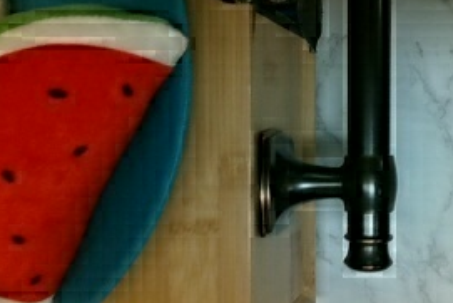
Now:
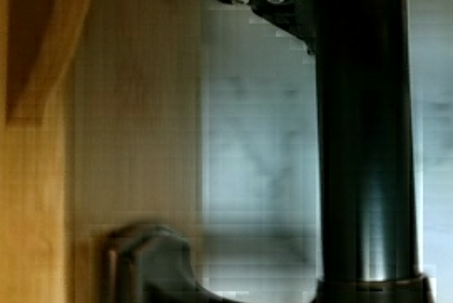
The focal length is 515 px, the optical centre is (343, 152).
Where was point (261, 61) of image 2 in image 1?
[434, 33]
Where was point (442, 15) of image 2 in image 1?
out of view
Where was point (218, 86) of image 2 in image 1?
[407, 50]
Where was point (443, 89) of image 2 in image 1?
out of view
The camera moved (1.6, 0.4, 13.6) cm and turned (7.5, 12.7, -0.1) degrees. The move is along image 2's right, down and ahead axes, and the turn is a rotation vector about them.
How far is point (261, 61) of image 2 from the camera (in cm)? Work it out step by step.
In image 1: (434, 33)
Lens distortion: small
Without the rotation = (434, 33) rotated by (-7.5, -12.7, 0.1) degrees = (318, 104)
Disparity in x = 318 - 261 = 57 px
Pixels from centre = 318 - 343 = -25 px
Depth = (focal length × move right - pixels from centre × move ahead) / disparity = (515 × 1.6 - (-25) × 13.6) / 57 = (824 - (-340)) / 57 = 1164 / 57 = 20.4 cm
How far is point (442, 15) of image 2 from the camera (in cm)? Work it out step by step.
In image 1: out of view, so can't triangulate
Estimated depth ≈ 20.8 cm
